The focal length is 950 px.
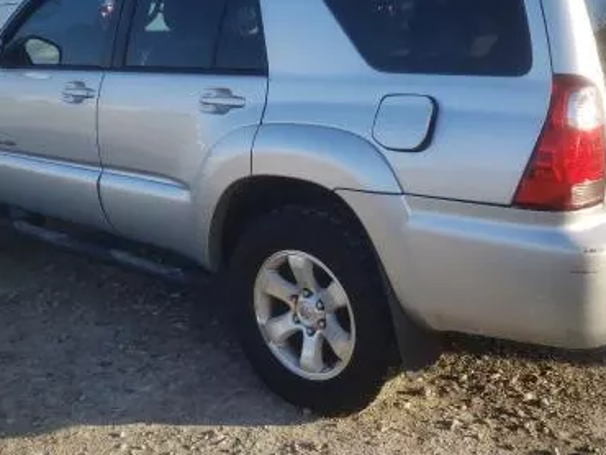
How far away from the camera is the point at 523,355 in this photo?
169 inches

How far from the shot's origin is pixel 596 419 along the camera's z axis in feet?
12.3

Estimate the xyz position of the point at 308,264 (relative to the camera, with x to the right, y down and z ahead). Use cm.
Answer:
(2, 14, 362)

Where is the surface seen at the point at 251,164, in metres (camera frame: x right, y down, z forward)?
(-0.20, -0.24, 3.64)

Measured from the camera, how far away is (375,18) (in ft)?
11.2

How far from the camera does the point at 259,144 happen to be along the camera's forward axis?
11.8 ft

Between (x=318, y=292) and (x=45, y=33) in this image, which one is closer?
(x=318, y=292)

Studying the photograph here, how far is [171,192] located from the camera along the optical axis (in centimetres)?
409

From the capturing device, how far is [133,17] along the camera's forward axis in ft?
14.2

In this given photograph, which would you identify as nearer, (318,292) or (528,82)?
(528,82)

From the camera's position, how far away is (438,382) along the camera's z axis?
409cm

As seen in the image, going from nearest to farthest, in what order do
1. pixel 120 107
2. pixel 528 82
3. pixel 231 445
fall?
pixel 528 82, pixel 231 445, pixel 120 107

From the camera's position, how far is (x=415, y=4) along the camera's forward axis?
10.9ft

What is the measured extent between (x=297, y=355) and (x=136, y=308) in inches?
58.4

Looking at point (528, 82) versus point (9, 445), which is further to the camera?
point (9, 445)

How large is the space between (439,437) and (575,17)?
1.63 meters

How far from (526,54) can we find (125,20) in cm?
209

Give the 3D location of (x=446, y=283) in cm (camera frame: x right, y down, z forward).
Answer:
(48, 19, 320)

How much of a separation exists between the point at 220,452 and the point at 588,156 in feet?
5.59

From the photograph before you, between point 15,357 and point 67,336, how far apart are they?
0.31 meters

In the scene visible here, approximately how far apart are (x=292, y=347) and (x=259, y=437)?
0.40 meters

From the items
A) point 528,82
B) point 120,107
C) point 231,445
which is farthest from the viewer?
point 120,107

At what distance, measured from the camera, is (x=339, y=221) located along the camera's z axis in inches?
138
